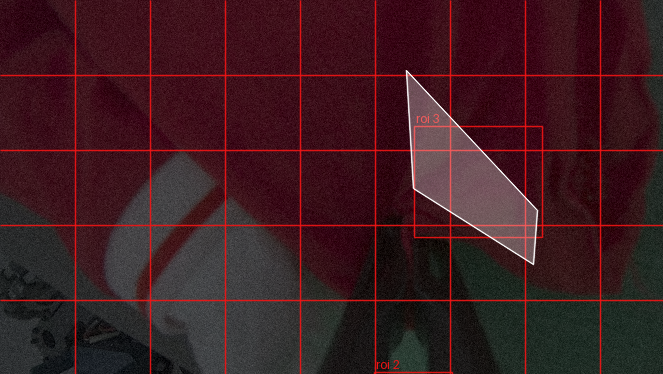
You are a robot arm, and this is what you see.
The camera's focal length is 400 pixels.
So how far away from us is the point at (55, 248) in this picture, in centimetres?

Around 18.4 cm.

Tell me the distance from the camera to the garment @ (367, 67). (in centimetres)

Around 8.4 cm.

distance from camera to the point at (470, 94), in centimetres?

Around 7.7 cm.

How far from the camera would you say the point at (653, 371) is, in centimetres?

Around 8.5 cm.

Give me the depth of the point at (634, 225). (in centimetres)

Around 7.4 cm.

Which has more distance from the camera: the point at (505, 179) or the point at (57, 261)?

The point at (57, 261).

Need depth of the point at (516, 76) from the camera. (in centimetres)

Around 7.2 cm.

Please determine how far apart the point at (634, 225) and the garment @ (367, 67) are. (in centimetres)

Around 6.4 cm.

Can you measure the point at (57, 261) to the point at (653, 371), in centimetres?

Around 21.2 cm.

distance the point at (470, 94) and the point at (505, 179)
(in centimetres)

Around 1.8 cm.

